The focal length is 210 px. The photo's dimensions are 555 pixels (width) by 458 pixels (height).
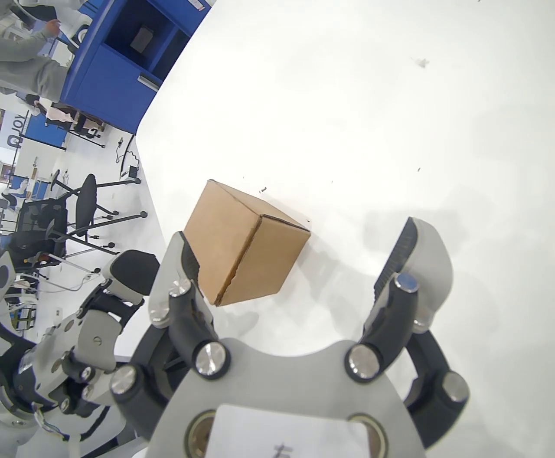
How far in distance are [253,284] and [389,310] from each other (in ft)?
0.422

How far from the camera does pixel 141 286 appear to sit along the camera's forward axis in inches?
8.38

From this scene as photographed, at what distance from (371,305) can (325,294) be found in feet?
0.133

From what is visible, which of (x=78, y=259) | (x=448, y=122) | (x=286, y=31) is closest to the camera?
(x=448, y=122)

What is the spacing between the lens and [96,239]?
253.0 cm

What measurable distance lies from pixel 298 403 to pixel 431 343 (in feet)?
0.190

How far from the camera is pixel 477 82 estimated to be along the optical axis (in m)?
0.165

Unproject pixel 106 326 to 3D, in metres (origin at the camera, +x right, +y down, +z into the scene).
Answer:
(-0.174, 0.104, 0.177)

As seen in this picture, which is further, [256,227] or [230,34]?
[230,34]

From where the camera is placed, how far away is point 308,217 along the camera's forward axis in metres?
0.220

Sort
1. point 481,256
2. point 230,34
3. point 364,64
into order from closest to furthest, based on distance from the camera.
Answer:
1. point 481,256
2. point 364,64
3. point 230,34

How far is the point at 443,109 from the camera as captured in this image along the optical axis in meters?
0.175

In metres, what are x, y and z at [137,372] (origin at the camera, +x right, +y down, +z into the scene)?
(-0.050, 0.050, 0.061)

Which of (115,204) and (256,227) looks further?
(115,204)

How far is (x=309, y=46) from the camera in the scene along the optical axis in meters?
0.268

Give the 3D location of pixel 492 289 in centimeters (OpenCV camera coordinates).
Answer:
(13.9, 5.0, 13.9)

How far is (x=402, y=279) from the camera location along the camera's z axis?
0.241 feet

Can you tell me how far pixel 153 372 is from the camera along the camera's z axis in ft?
0.215

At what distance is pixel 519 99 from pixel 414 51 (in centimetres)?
10.1

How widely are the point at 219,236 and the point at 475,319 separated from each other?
0.194 metres

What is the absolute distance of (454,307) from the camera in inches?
5.81

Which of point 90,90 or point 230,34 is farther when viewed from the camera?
point 90,90

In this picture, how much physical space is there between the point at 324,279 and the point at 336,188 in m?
0.090
